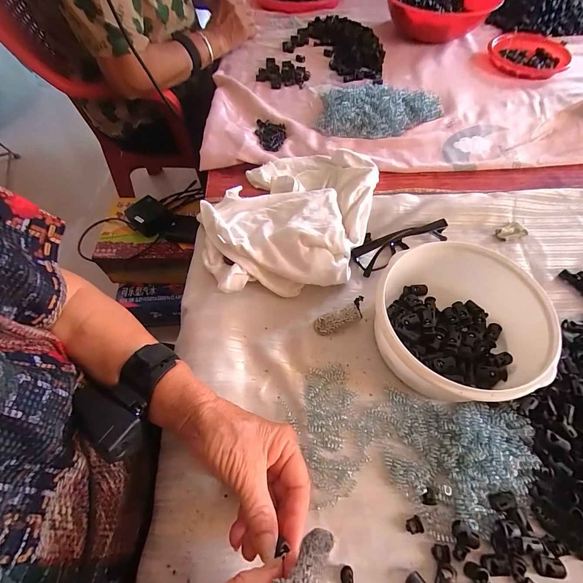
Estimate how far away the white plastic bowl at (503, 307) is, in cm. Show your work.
Edges: (373, 324), (560, 323)
True span ≈ 19.1 cm
Span in pixels = √((560 − 373)² + (324 − 323)²) = 187 px
Focal length ≈ 310 px
Depth = focal length × true span ÷ span in pixels = 310 × 19.1 ÷ 187 = 31.7 cm
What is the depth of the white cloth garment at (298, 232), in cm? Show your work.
Edges: (197, 215), (370, 215)
True span ≈ 24.2 cm
Span in pixels = 370 − 197 = 173 px
Depth = focal length × true span ÷ span in pixels = 310 × 24.2 ÷ 173 = 43.4 cm
